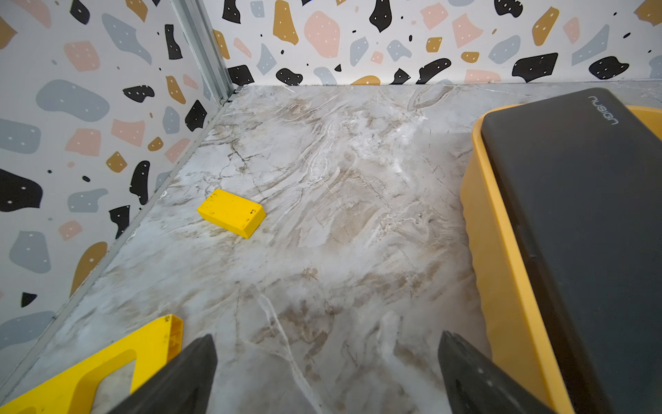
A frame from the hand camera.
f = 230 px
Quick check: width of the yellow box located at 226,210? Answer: 3.3 cm
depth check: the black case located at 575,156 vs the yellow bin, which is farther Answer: the black case
